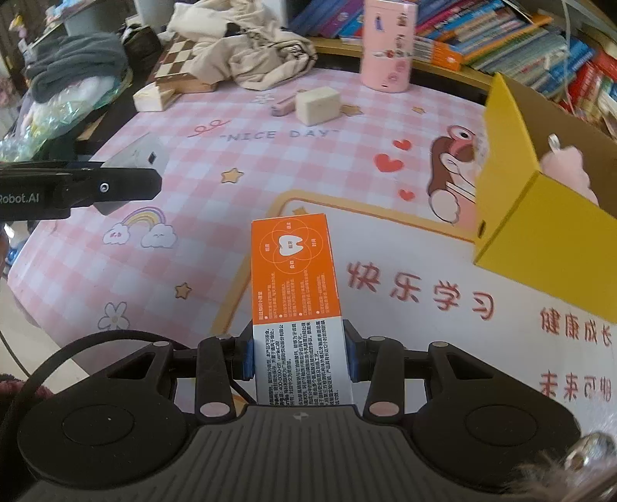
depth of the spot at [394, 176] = 30 cm
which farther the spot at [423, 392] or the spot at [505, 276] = the spot at [505, 276]
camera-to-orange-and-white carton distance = 12 cm
